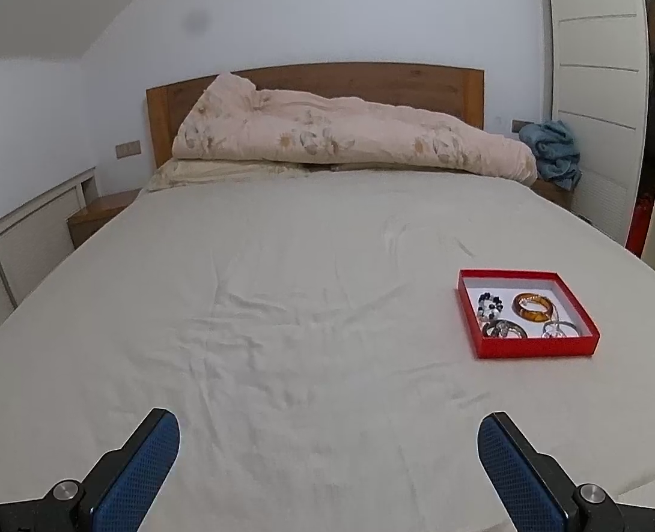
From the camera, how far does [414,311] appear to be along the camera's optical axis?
59.7 cm

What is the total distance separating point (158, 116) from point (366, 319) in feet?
5.915

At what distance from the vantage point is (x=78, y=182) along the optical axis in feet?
5.663

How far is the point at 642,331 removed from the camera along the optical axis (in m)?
0.500

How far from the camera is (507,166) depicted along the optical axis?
147.2 cm

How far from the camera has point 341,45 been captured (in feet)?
5.618

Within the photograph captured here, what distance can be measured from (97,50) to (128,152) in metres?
0.699

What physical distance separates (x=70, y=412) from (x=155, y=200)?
1158mm

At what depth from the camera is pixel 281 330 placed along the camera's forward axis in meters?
0.566

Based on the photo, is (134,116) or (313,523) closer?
(313,523)

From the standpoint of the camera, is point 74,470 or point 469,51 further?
point 469,51

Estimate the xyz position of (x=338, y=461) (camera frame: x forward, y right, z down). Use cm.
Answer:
(35.0, 1.2, 20.4)

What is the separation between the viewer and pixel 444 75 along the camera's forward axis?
176.2 cm

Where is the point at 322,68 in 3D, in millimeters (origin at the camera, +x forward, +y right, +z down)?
(1741, -27, -1036)

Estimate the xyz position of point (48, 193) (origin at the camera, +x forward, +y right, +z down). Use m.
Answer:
(1.466, -1.403, -0.414)

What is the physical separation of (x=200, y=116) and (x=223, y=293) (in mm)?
1244

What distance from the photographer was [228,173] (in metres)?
1.540

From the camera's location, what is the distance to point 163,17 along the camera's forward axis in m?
1.553

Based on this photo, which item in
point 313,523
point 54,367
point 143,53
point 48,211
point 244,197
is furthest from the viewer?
point 143,53

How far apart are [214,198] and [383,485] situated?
1189 millimetres

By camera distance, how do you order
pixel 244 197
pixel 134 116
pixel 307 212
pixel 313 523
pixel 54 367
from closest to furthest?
1. pixel 313 523
2. pixel 54 367
3. pixel 307 212
4. pixel 244 197
5. pixel 134 116

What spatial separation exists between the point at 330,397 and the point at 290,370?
0.076m

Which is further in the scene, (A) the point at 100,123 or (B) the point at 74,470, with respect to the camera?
(A) the point at 100,123
